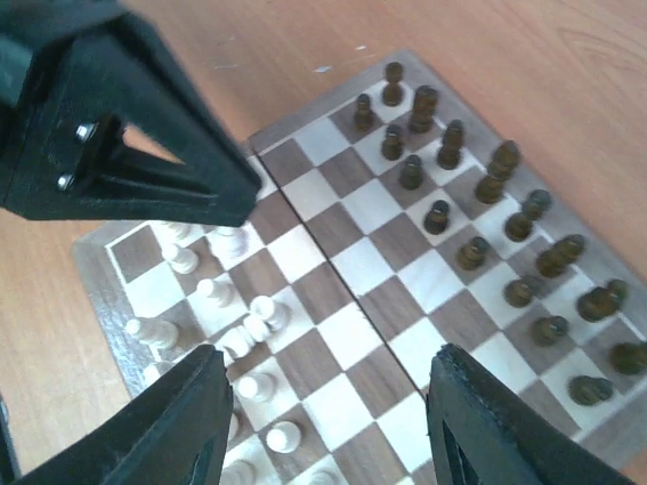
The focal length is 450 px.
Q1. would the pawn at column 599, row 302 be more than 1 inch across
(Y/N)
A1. N

